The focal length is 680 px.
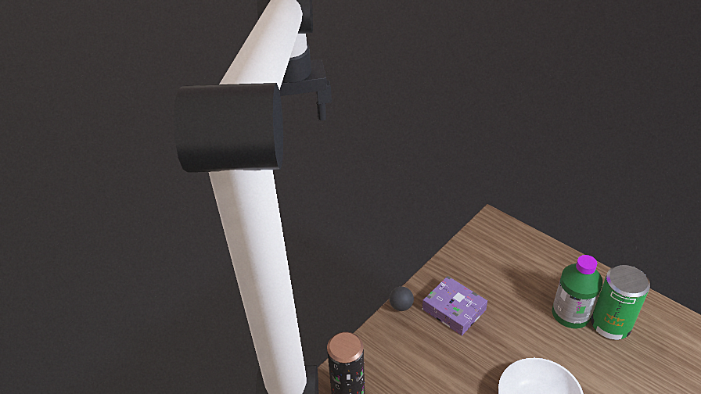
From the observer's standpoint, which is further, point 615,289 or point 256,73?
point 615,289

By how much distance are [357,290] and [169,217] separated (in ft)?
2.57

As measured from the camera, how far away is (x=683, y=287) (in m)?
2.20

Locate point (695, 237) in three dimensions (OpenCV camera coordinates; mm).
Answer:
(1202, 140, 2360)

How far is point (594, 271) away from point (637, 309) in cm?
8.9

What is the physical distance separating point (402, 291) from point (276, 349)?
41.0 centimetres

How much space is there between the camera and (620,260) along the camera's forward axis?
2.29m

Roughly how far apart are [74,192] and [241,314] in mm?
935

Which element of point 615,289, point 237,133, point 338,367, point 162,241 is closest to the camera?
point 237,133

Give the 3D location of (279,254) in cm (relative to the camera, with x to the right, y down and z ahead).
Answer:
(-7.2, 5.8, 68.8)

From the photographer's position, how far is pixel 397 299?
1.16 metres

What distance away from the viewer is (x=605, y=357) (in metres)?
1.11

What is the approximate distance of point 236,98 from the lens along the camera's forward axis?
54.9 cm

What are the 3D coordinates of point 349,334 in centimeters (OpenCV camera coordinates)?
(-0.2, 20.3, 99.7)

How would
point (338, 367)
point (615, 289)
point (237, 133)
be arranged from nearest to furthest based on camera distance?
point (237, 133)
point (338, 367)
point (615, 289)

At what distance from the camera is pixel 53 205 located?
2.58m

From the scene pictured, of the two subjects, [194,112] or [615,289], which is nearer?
[194,112]

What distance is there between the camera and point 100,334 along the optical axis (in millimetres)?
2140

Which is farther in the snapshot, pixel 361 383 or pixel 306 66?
pixel 306 66

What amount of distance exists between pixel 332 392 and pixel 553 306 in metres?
0.41

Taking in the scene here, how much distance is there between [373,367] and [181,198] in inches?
64.95

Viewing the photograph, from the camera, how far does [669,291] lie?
2.19 meters

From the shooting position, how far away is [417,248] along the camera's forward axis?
7.744 feet
